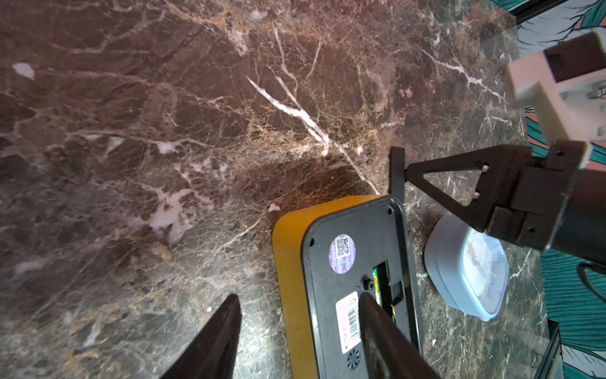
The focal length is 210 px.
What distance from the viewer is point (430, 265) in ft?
0.775

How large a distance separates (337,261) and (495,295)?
22.3 centimetres

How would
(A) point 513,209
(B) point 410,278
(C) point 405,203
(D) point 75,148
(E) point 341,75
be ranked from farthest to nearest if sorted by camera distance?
1. (C) point 405,203
2. (E) point 341,75
3. (B) point 410,278
4. (A) point 513,209
5. (D) point 75,148

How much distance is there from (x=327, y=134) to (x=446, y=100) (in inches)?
8.79

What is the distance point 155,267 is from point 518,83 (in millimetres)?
274

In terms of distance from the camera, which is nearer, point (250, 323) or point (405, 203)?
point (250, 323)

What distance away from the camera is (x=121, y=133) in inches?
4.36

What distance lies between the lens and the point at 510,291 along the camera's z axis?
38.9 cm

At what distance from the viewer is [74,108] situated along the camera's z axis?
4.02 inches

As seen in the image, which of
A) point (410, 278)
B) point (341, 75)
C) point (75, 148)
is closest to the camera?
point (75, 148)

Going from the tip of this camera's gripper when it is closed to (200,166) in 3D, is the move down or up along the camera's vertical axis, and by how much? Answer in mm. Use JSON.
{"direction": "up", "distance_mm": 60}

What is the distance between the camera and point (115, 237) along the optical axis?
10.8 centimetres

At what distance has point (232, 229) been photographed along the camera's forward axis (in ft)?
0.453

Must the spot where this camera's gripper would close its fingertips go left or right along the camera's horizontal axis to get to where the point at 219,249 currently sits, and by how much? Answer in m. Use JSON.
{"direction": "left", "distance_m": 0.049}

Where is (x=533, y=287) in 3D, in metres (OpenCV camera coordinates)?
(0.516, 0.212, 0.463)

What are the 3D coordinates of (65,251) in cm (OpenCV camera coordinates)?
(-10.8, 2.9, 9.8)

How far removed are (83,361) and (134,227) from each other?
0.198 feet

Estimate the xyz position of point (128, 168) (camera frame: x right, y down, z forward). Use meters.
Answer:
(-0.088, -0.008, 0.112)

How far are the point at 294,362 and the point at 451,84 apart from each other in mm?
370

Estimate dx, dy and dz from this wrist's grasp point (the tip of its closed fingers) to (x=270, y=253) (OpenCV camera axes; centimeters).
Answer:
(-1.9, -0.4, 5.6)

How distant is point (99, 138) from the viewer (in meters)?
0.106

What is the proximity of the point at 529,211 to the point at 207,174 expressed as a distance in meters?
0.199

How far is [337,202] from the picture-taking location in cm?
16.4

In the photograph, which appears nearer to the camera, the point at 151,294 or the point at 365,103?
the point at 151,294

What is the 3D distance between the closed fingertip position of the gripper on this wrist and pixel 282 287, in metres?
0.055

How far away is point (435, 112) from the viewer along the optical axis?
27.7cm
